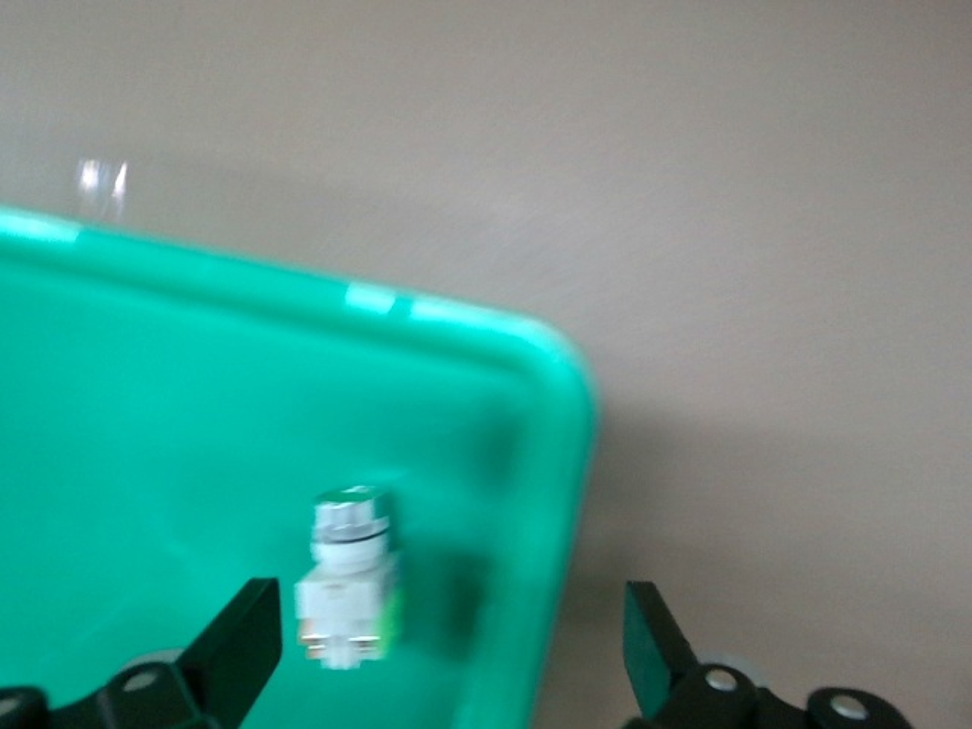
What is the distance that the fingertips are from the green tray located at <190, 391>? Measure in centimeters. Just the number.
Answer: 16.1
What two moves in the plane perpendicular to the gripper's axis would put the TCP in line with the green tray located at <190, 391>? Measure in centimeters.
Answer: left 12.1, up 4.5
